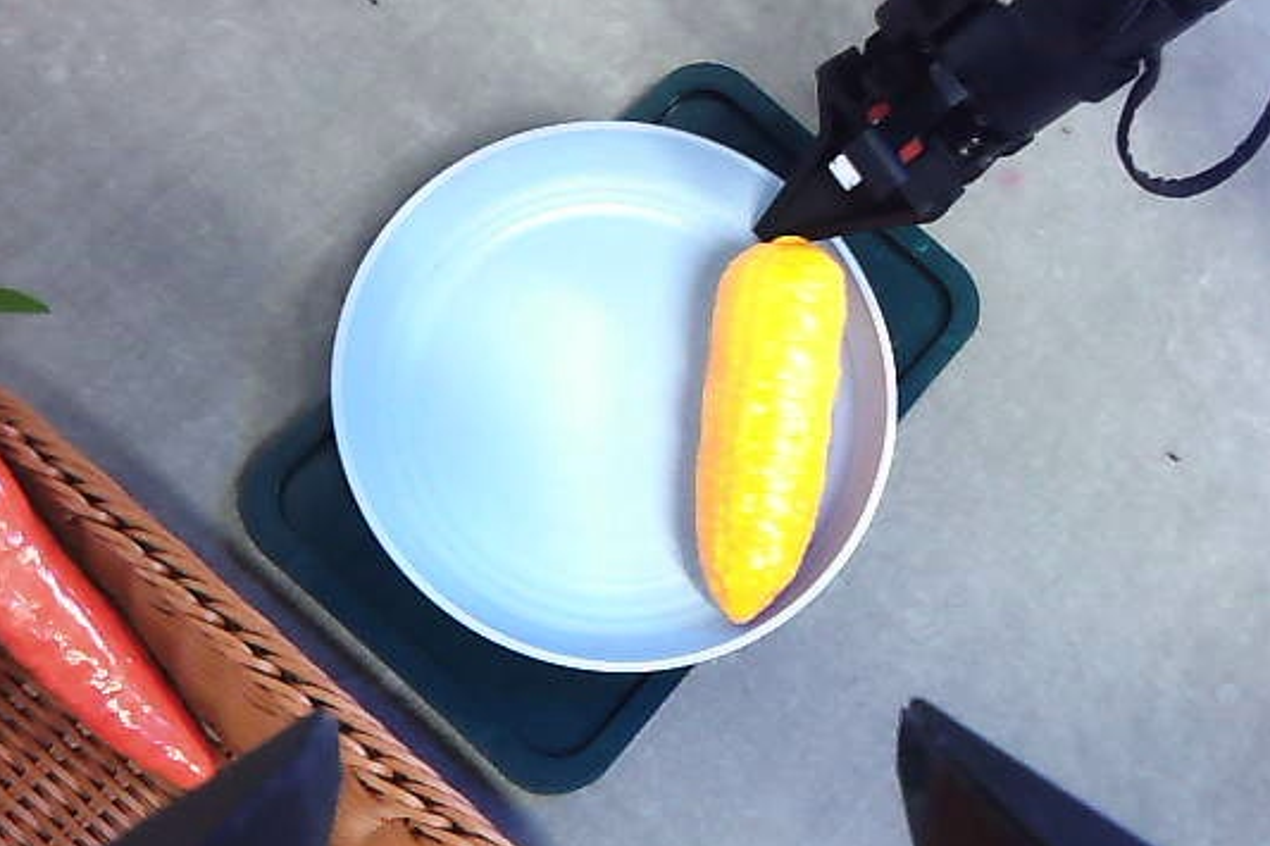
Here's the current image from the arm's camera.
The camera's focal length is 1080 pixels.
1. How wide is the corn at pixel (x=782, y=296) where the fingers would close on it, in inches?
approximately 1.8 in
2. What is the distance between the camera and the corn at pixel (x=782, y=296), in inches?
approximately 15.2 in
3. Length of the corn at pixel (x=782, y=296), in inches?
approximately 5.7 in
